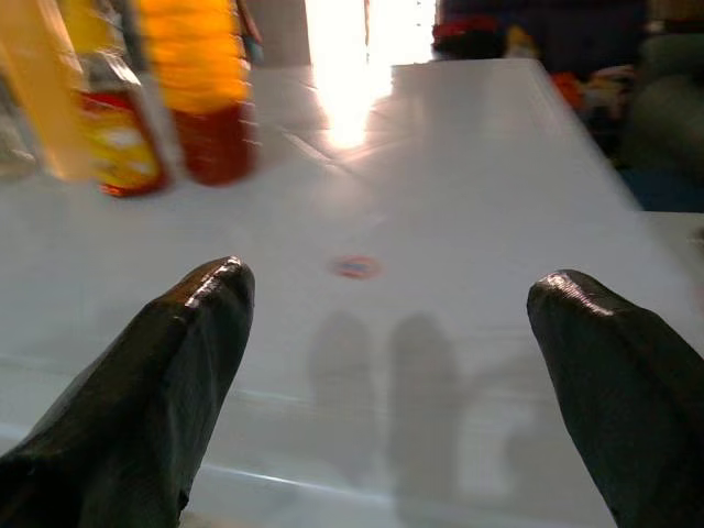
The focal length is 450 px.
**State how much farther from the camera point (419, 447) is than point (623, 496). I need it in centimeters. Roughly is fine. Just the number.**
10

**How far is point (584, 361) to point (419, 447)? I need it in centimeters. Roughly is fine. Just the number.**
10

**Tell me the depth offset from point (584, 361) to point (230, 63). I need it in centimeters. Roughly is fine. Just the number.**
25

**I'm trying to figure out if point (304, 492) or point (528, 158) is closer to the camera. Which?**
point (304, 492)

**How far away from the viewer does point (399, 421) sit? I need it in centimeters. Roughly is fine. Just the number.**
18

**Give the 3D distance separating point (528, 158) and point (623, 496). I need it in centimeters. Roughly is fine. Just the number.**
35

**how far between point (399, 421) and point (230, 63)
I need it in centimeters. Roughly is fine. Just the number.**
28

